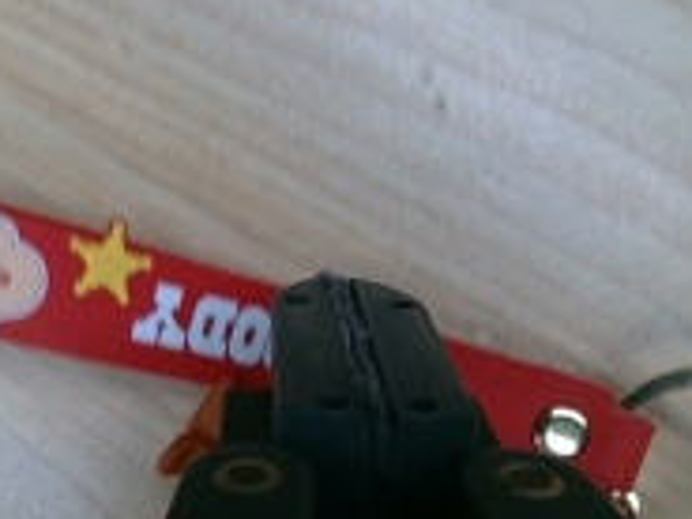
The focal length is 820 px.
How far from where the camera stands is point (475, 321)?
12.4 cm

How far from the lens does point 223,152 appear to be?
117mm

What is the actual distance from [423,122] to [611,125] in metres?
0.029

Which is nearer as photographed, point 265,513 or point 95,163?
point 265,513

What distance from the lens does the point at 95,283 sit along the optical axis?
0.111 m

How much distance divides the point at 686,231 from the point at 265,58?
69mm

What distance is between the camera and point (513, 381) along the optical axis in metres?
0.104

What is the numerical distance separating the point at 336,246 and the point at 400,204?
0.011m

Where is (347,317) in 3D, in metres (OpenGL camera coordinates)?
(0.000, -0.007, -0.094)

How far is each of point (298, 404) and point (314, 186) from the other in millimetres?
49

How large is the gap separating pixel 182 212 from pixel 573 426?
0.060 meters

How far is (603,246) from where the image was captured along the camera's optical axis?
0.127m

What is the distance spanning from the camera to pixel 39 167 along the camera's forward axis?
11.3 centimetres

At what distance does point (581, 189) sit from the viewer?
127mm

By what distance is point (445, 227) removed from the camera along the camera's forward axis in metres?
0.123

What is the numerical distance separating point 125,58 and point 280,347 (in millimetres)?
53

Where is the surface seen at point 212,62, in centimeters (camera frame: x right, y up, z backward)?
(-1.9, 2.8, -11.7)

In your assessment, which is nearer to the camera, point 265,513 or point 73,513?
point 265,513

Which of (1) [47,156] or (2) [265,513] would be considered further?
(1) [47,156]

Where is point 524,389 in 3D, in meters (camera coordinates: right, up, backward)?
(0.022, -0.016, -0.103)

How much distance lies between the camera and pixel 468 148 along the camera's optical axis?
124 millimetres
